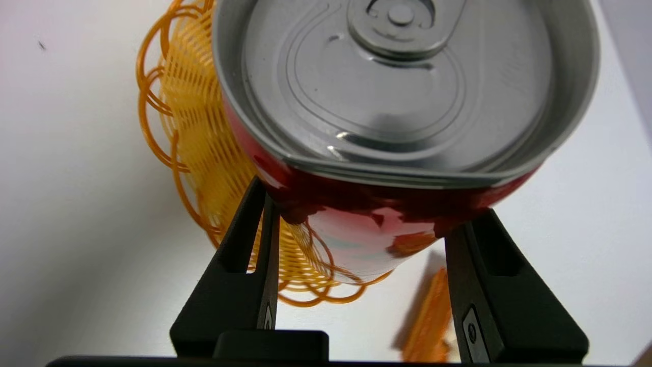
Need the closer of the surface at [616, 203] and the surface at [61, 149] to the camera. surface at [61, 149]
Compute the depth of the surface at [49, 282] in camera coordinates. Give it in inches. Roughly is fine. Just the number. 8
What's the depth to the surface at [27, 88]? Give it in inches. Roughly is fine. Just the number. 7
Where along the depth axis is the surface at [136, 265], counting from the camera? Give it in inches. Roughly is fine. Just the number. 8
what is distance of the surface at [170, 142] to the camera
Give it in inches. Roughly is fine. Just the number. 8
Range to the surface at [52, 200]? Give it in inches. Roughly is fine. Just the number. 7
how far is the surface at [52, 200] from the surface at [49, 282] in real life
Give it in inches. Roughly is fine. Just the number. 2
